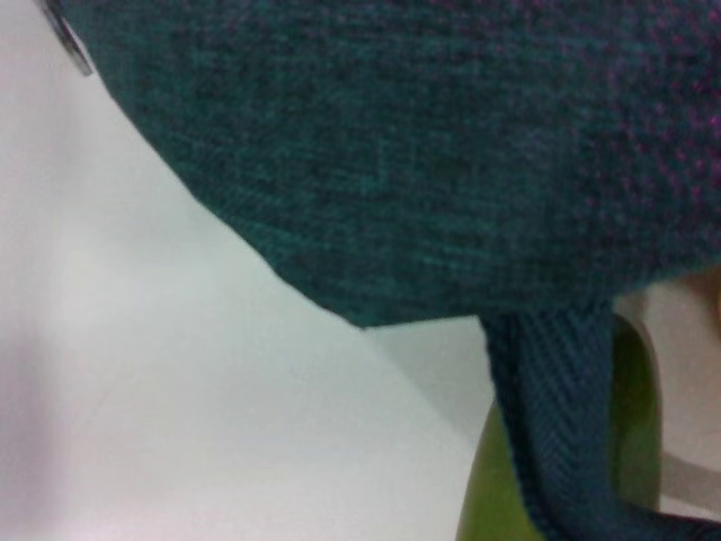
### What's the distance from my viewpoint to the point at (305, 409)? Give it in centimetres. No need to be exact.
21 centimetres

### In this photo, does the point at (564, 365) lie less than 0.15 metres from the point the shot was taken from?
yep

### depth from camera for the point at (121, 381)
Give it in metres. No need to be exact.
0.22 metres

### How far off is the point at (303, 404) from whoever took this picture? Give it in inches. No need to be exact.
8 inches

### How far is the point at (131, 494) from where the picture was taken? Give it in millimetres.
216 millimetres

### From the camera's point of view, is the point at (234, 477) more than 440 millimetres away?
nope

